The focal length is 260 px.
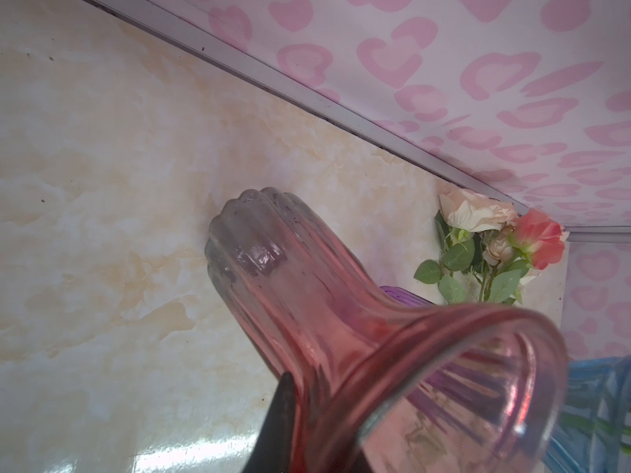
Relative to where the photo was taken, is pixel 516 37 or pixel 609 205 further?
pixel 609 205

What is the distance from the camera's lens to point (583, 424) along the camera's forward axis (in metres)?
0.152

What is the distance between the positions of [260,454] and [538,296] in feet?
2.380

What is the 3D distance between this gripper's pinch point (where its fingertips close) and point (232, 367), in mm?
196

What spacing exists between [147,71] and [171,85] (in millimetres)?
19

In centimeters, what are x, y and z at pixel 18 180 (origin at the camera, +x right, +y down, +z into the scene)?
(-21.0, -3.7, 17.8)

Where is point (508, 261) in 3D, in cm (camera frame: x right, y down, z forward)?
(29.2, 3.6, 41.5)

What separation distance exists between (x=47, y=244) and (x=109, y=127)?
94mm

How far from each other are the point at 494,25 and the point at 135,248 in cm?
33.1

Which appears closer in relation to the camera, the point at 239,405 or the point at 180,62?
the point at 180,62

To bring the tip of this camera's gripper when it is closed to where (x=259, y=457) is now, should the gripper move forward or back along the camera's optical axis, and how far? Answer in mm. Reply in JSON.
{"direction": "back", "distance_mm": 33}

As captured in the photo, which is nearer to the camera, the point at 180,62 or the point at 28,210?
the point at 28,210

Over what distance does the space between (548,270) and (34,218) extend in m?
0.844

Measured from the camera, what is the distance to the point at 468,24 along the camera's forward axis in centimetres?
21.2

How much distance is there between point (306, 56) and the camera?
10.53 inches

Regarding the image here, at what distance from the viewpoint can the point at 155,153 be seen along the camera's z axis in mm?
221

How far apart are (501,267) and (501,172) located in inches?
5.98

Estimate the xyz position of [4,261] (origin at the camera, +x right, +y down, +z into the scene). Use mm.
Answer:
(-218, 16, 176)

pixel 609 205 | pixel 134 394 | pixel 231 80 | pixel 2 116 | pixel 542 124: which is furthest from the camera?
pixel 609 205

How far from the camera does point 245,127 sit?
0.260 meters

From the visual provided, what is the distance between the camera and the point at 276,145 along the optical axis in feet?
0.907

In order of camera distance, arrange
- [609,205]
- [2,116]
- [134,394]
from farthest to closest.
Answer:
[609,205], [134,394], [2,116]

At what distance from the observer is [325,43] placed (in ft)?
0.819

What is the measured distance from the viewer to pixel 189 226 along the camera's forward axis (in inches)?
9.27

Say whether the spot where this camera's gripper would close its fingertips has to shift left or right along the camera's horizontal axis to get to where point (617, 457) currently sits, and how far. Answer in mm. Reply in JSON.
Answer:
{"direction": "right", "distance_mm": 155}

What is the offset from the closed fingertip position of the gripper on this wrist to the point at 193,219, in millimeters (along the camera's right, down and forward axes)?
(-107, -65, 143)

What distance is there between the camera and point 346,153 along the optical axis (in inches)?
12.73
